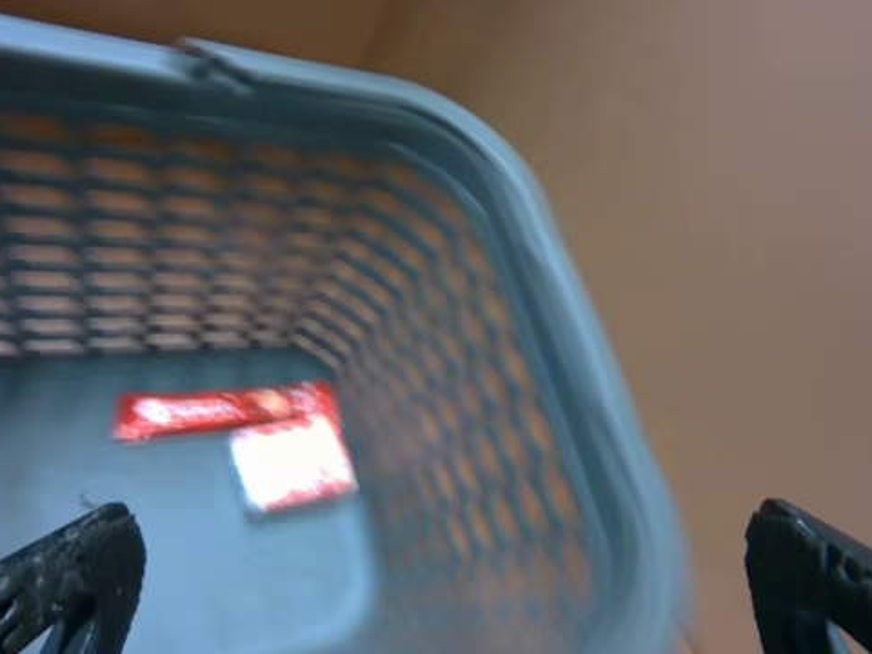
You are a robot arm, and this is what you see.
The Euclidean distance from the gripper fingertips to the grey basket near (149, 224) is 30.8 cm.
The distance from the fingertips to the red-and-white packet near (291, 456) is 37.2 cm.
